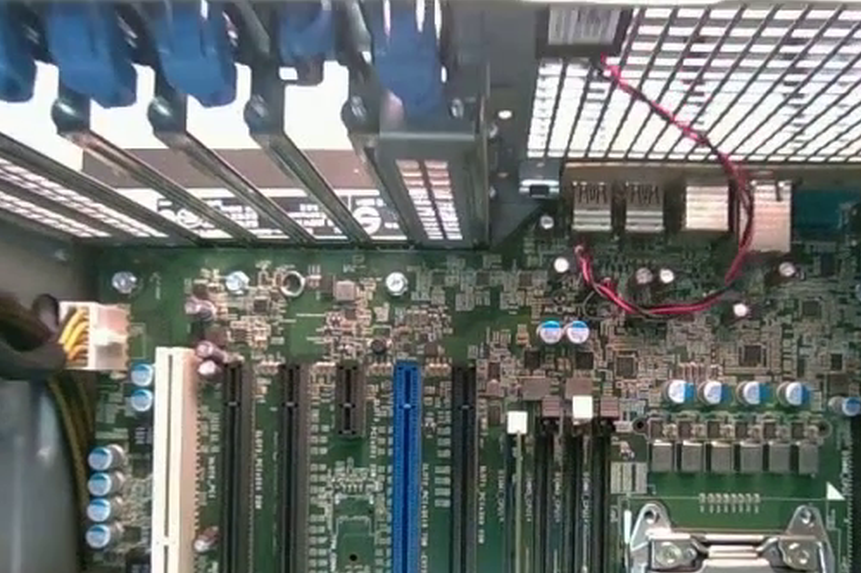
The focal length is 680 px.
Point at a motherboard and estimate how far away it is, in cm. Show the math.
Pixel: (377, 454)
Opposite edges: (95, 504), (853, 466)
Size in the image = sqrt((853 - 95)^2 + (504 - 466)^2) = 759 px
Real size ≈ 27.2 cm
Distance = focal length * real size / size in the image = 680 * 27.2 / 759 = 24.4 cm
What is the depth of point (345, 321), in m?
0.25
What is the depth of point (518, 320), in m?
0.25
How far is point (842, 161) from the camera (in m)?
0.21
